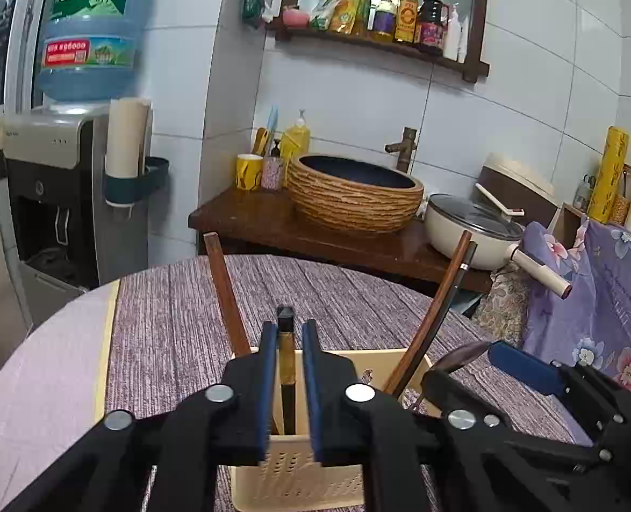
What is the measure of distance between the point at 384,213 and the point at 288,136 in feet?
1.567

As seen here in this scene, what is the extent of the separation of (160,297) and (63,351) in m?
0.181

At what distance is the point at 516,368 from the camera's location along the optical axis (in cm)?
17.0

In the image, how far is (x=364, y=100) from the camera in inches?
40.78

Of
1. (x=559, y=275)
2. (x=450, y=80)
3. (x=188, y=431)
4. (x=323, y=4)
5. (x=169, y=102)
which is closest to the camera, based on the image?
(x=188, y=431)

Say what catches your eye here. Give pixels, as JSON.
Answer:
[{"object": "black chopstick", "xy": [285, 369]}]

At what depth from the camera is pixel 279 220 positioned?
33.06 inches

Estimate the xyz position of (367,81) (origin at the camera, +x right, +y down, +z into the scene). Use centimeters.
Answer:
(18.9, -59.2, 100.6)

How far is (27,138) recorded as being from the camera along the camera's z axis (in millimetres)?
493

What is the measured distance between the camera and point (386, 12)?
2.685ft

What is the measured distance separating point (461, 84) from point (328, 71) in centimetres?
47.5

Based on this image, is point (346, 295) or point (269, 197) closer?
point (346, 295)

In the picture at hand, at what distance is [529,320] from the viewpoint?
709 mm

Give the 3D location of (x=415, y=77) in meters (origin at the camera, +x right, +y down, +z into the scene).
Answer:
(0.354, -0.607, 0.978)

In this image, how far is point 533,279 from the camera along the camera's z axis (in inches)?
27.86

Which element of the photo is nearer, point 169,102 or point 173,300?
point 173,300

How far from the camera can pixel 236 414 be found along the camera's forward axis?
7.3cm

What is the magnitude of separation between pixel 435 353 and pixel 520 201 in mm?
659
